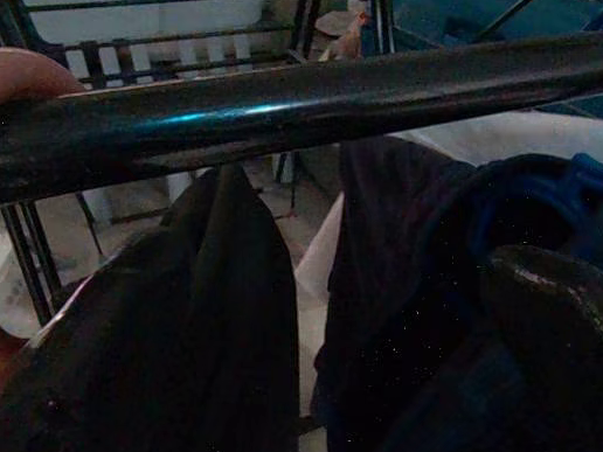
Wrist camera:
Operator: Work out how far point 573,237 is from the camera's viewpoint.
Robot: 18.1 cm
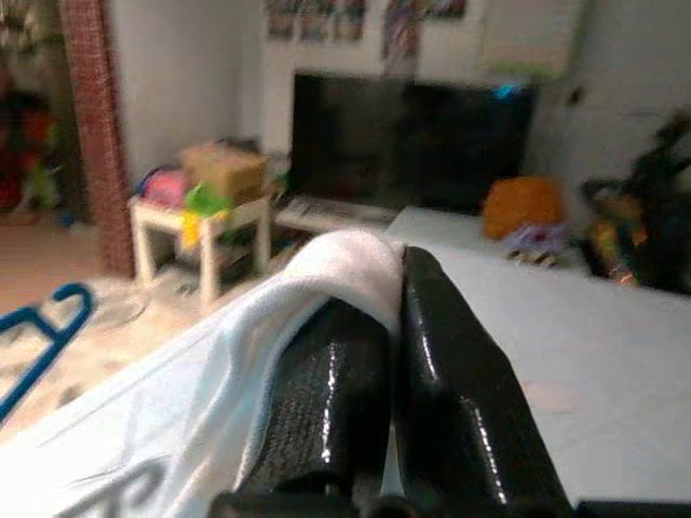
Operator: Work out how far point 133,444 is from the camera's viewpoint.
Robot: 34.3 cm
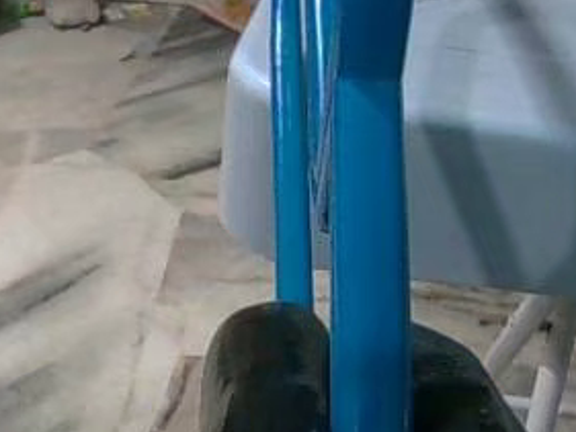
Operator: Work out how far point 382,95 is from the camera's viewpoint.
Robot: 7.7 cm
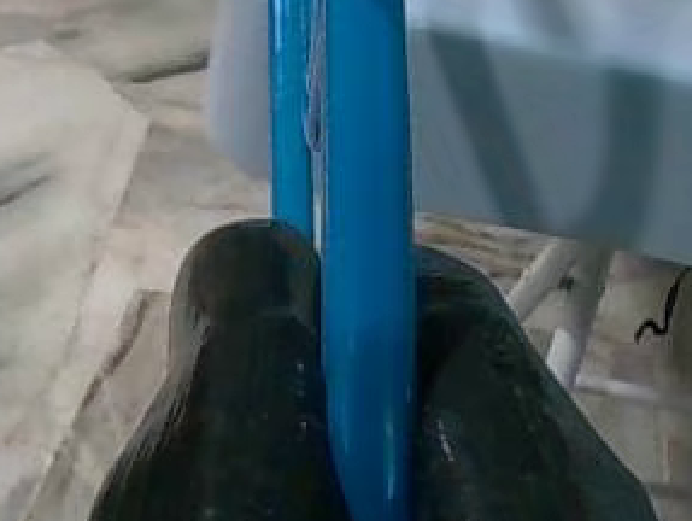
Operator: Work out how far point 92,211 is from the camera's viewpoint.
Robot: 120.6 cm
